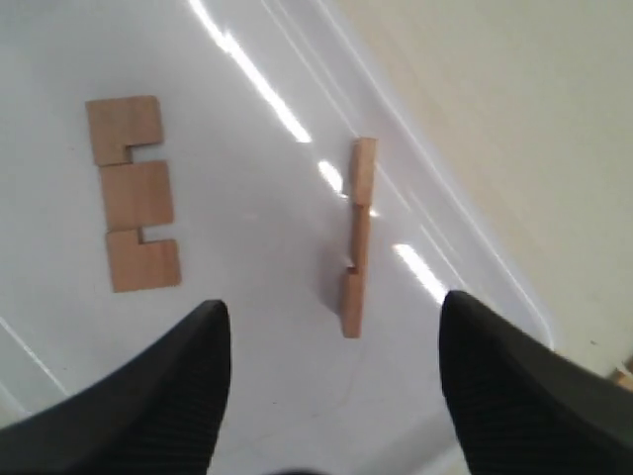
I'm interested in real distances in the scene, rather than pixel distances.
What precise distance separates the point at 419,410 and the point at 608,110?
0.15m

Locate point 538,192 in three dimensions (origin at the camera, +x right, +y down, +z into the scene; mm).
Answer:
(94, -11, 207)

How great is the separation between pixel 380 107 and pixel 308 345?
103 millimetres

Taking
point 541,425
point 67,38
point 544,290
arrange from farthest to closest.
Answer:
point 544,290 > point 67,38 > point 541,425

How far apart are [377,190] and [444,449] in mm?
115

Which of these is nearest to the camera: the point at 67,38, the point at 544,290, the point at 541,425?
the point at 541,425

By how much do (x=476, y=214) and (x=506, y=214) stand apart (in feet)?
0.05

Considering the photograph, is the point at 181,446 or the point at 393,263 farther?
the point at 393,263

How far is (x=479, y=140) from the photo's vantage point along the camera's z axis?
20.2 cm

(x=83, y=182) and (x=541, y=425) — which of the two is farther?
(x=83, y=182)

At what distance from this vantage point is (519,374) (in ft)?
0.26

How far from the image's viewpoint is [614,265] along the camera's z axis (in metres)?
0.21

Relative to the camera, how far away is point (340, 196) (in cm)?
20.0

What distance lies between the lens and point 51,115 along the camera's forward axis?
190 mm

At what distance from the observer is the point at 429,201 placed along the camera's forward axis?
7.92 inches

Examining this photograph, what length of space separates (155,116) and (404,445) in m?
0.17

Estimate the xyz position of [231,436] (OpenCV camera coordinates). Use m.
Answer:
(-0.036, 0.094, 0.212)

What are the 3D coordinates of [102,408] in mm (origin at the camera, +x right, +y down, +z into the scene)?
(-31, 27, 71)

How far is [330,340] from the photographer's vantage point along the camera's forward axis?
20.9 centimetres

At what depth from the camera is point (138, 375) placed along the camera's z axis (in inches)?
3.20

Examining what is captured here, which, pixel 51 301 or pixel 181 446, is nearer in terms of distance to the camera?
pixel 181 446

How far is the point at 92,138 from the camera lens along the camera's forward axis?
18.9 centimetres

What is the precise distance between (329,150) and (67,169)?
0.339ft
